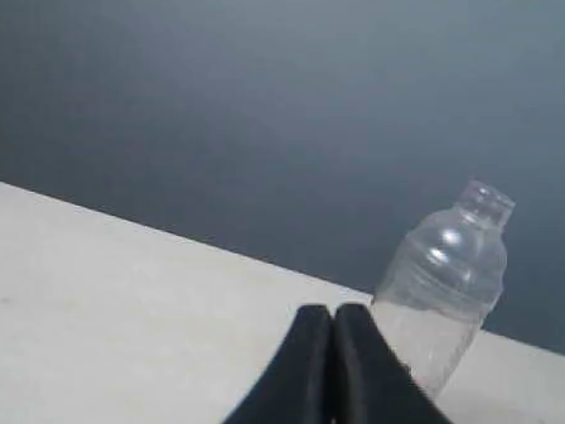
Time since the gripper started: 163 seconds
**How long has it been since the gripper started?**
163 seconds

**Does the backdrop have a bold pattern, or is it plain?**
It looks plain.

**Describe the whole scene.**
A clear, bottle-shaped container with a narrow neck is on a pale surface, towards the right. Dark gripper fingers reach in from the bottom of the view. Behind the surface is a plain, dark grey-blue background.

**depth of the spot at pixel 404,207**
107.1 cm

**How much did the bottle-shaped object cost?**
Can't tell from the photo.

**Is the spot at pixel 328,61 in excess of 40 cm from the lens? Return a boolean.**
true

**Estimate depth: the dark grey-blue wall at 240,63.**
92.5 cm

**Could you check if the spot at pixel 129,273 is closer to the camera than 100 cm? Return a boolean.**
true

